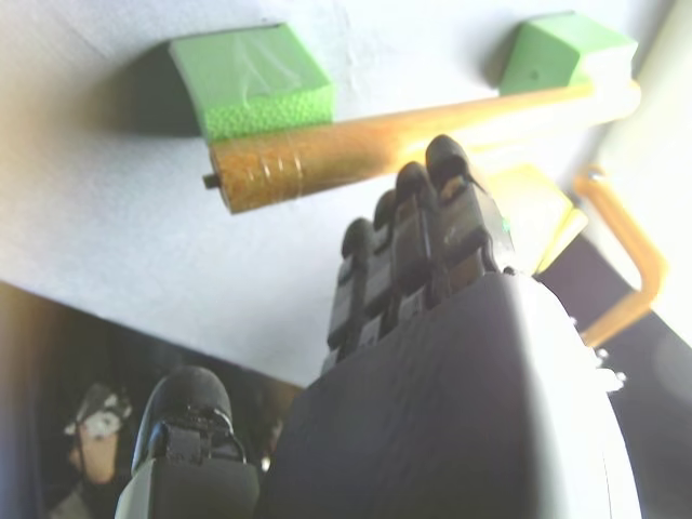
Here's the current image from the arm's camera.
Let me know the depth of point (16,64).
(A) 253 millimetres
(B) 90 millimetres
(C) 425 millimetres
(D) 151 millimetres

D

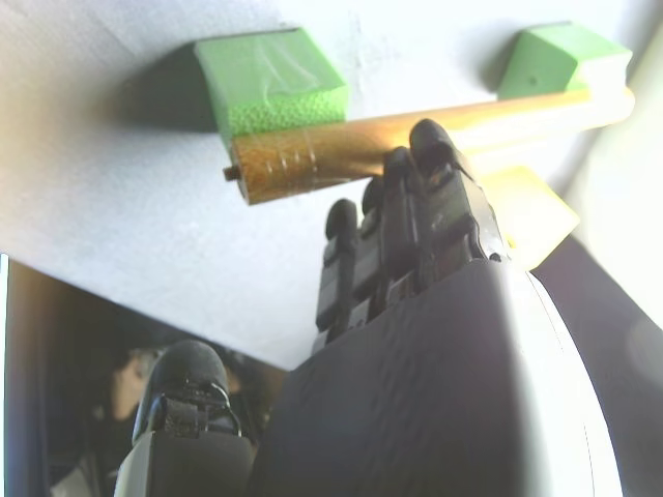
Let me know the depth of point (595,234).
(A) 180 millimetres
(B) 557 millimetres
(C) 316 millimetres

B

